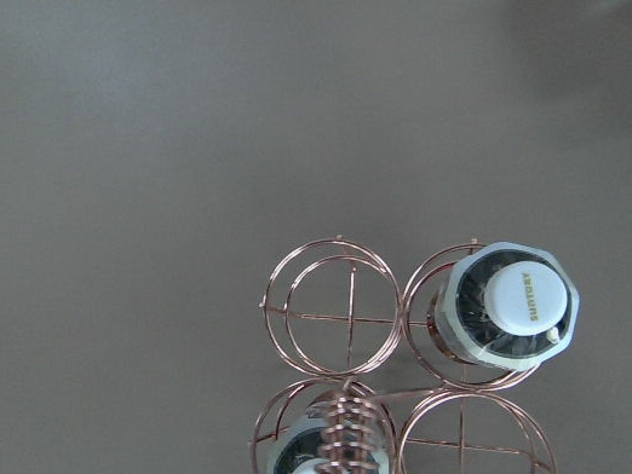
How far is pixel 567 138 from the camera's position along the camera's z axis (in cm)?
49.9

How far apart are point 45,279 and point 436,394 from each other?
391mm

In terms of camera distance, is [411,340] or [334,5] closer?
[411,340]

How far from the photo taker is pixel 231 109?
0.55m

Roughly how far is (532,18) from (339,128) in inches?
7.87

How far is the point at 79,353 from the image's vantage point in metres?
0.54

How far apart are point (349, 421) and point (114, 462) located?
306 millimetres

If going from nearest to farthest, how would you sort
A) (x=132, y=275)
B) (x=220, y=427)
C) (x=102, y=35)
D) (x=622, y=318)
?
(x=622, y=318) < (x=220, y=427) < (x=132, y=275) < (x=102, y=35)

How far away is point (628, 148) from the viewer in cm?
49.0

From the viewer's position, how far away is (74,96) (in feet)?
1.90

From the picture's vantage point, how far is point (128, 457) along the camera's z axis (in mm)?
516

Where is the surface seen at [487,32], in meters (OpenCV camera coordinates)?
(0.157, -0.189, 0.524)

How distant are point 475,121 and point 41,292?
1.472 feet

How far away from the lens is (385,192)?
20.35 inches

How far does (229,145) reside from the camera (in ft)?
1.79

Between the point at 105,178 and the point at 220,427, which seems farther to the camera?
the point at 105,178

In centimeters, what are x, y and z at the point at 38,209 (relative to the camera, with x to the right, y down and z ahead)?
(-28.5, -2.8, 56.7)

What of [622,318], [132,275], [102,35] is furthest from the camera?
[102,35]

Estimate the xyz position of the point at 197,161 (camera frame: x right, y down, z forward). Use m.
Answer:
(-0.116, -0.074, 0.549)

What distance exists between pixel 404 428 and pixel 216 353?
0.590ft

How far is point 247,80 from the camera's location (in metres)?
0.55

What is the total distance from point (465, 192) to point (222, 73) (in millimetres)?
264

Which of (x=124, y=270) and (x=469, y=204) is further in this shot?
(x=124, y=270)
